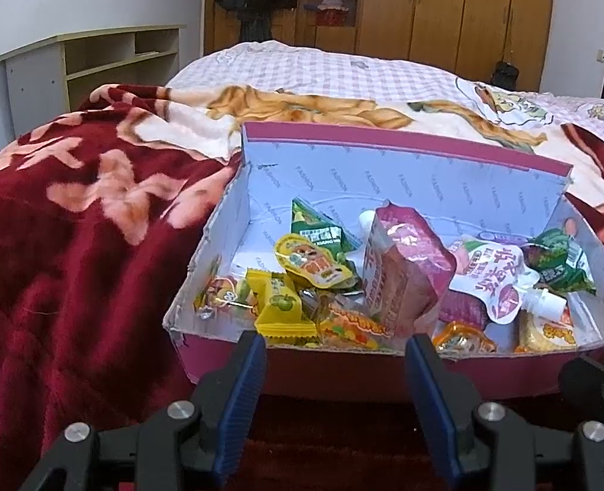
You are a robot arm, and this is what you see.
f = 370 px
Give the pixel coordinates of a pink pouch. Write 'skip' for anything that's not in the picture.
(407, 275)

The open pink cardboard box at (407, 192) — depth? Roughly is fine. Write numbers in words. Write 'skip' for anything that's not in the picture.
Two hundred eighty millimetres

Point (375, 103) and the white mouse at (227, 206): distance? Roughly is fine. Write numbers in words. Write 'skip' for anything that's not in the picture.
skip

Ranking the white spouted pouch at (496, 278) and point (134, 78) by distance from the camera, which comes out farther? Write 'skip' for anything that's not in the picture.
Point (134, 78)

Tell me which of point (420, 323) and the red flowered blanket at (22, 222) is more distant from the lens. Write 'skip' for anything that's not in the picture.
The red flowered blanket at (22, 222)

